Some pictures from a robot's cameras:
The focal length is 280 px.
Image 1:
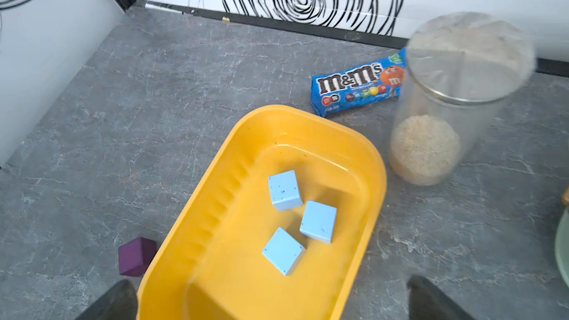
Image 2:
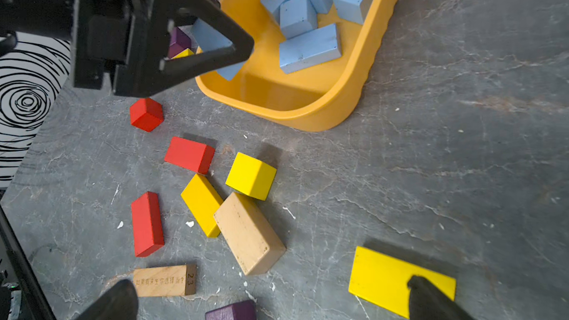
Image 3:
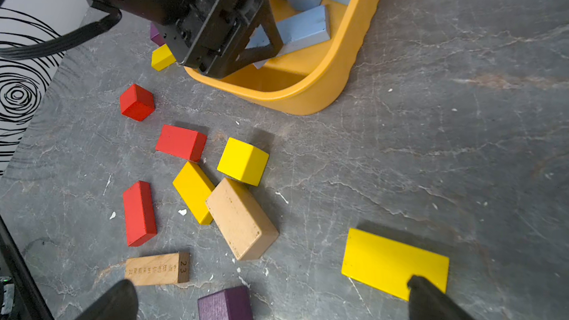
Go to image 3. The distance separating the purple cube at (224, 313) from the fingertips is 0.138 metres.
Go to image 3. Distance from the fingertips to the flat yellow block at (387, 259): 0.116 metres.
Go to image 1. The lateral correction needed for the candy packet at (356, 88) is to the right.
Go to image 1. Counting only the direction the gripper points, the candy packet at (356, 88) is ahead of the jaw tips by 0.274 metres.
